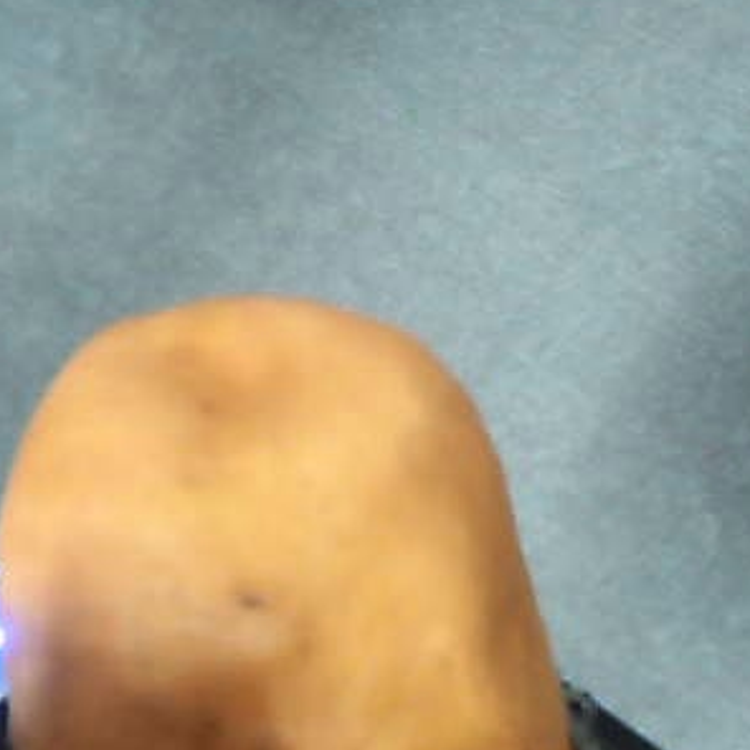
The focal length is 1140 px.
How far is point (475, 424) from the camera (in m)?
0.110
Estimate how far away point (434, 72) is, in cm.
31.6
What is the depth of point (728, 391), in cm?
30.4
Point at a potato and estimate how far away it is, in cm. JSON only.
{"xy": [274, 698], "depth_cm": 8.8}
